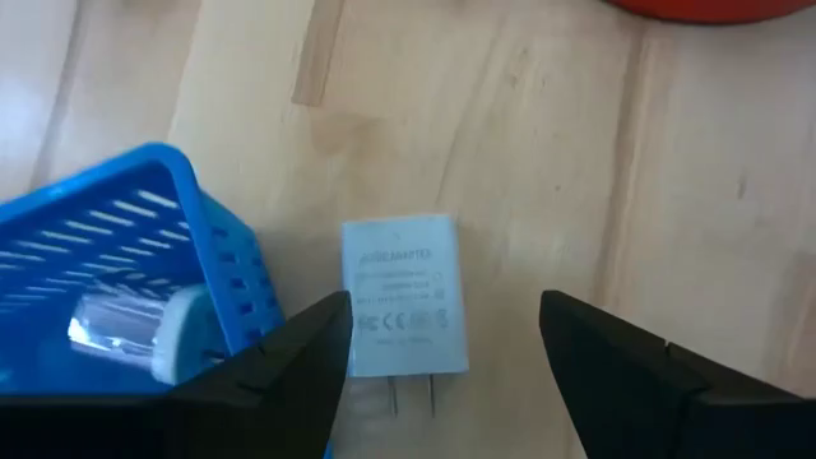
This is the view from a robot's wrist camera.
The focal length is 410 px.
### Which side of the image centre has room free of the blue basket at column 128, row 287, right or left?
Right.

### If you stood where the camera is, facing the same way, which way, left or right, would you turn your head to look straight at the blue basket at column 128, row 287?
Left.

